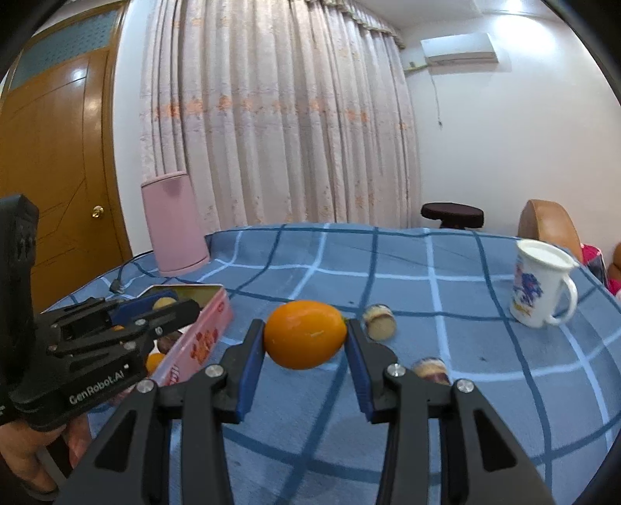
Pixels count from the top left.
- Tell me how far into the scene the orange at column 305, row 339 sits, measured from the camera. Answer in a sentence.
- The camera sees the orange at column 305, row 339 at a depth of 101 millimetres.
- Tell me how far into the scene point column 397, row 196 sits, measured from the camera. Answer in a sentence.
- The camera sees point column 397, row 196 at a depth of 2074 millimetres.
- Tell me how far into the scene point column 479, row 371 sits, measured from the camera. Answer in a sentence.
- The camera sees point column 479, row 371 at a depth of 168 millimetres.
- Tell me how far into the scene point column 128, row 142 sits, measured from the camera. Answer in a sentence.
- The camera sees point column 128, row 142 at a depth of 806 millimetres.
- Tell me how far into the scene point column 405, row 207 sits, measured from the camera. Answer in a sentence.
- The camera sees point column 405, row 207 at a depth of 2175 millimetres.
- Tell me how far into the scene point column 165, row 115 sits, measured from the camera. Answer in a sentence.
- The camera sees point column 165, row 115 at a depth of 808 millimetres.
